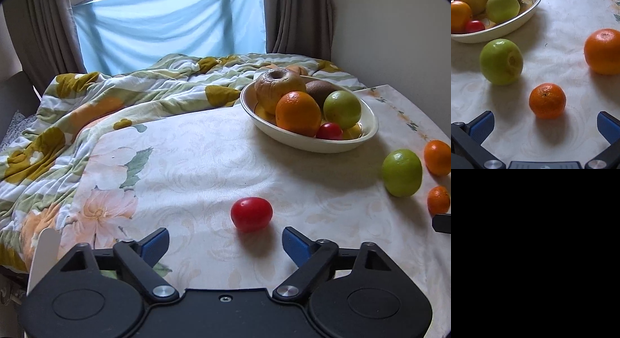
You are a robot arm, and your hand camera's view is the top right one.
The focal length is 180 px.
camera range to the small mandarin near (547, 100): 16 cm.
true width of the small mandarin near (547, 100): 4 cm.
